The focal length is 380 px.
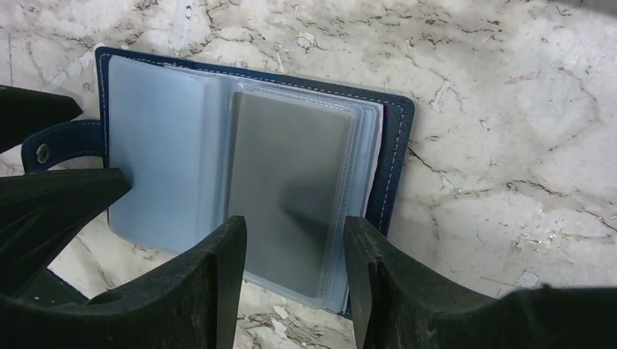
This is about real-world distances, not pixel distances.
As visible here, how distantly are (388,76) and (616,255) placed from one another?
10.4 cm

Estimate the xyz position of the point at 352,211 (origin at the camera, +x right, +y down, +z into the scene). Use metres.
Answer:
(0.018, 0.015, 0.157)

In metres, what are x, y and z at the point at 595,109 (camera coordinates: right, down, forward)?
(0.095, -0.022, 0.125)

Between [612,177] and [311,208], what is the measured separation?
109mm

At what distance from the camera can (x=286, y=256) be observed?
0.575ft

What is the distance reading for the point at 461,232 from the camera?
0.153 m

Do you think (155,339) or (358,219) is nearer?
(155,339)

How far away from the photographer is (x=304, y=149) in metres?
0.159

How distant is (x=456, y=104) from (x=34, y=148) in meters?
0.186

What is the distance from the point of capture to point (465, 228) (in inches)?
5.98

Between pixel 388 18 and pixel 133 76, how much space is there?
117mm

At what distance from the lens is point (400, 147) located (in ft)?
0.484

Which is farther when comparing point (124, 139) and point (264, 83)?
point (124, 139)

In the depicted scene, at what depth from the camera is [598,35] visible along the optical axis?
120 mm

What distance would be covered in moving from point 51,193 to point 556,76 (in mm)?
198

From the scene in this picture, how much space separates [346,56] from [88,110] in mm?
155

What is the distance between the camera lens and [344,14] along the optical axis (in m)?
0.150

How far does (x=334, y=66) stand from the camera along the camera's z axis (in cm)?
15.7

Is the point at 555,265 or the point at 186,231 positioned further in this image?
the point at 186,231

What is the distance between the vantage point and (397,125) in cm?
14.6

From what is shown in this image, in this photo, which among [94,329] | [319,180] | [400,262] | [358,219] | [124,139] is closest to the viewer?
[94,329]

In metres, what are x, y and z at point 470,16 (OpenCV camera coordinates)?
(0.057, -0.055, 0.133)

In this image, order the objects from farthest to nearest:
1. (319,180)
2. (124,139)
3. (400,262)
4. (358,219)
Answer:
(124,139)
(319,180)
(358,219)
(400,262)
